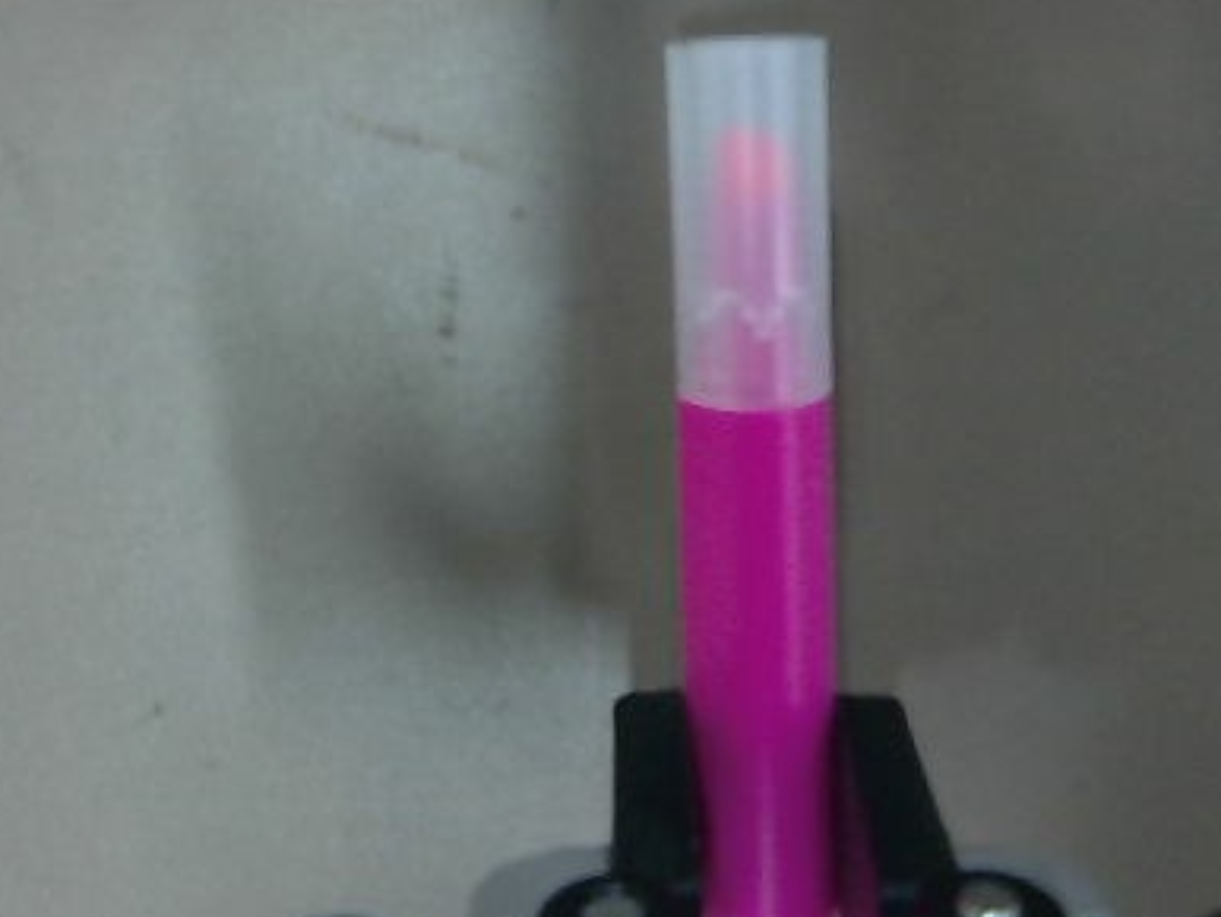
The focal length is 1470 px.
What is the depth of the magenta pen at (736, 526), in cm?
14.8
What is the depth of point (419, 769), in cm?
17.5
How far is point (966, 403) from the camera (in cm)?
16.8
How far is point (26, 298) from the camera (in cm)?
16.6
